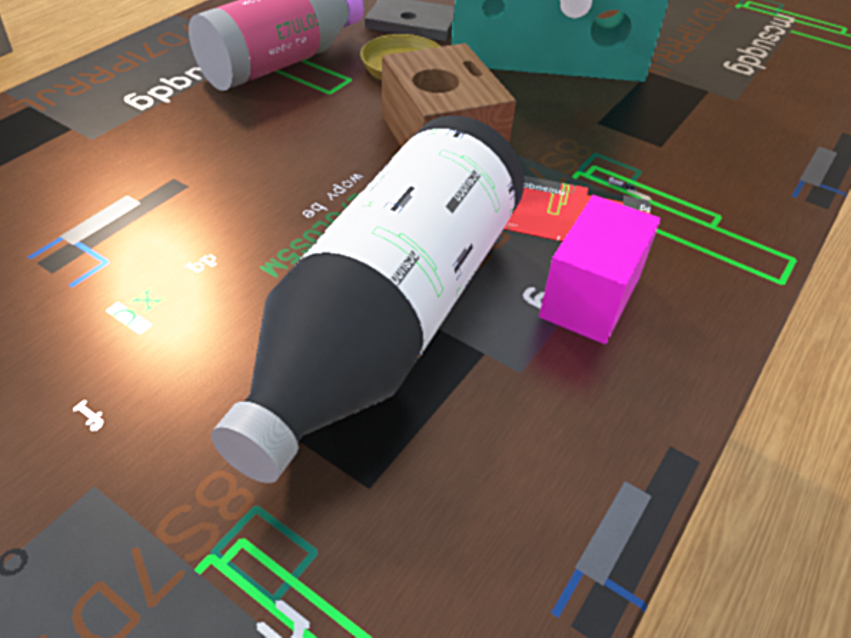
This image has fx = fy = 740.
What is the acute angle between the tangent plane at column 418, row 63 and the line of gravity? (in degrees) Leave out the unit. 89
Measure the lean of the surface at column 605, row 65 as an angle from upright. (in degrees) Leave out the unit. 0
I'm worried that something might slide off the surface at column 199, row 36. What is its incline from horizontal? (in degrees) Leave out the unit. 90
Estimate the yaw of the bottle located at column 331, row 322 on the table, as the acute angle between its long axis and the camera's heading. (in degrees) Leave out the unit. 22
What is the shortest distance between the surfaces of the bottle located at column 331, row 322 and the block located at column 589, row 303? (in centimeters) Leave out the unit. 3
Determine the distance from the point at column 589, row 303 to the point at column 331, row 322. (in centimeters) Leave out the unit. 14
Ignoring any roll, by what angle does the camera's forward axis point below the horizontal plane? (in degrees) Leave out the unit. 47
